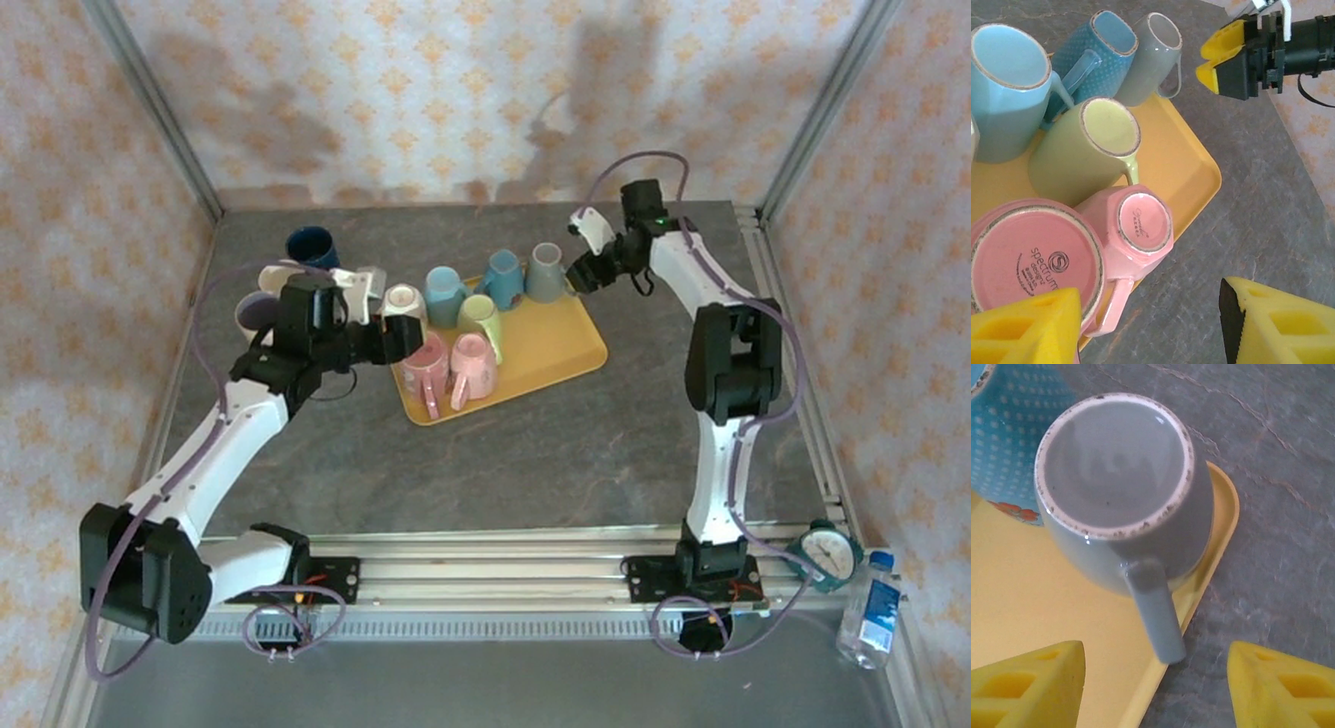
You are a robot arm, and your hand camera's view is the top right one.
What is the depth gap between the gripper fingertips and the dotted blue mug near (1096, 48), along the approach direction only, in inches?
9.3
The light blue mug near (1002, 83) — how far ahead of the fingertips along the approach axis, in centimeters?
14.2
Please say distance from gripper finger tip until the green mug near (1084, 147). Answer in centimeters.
16.0
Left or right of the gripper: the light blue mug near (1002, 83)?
left
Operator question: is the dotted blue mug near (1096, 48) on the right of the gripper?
nope
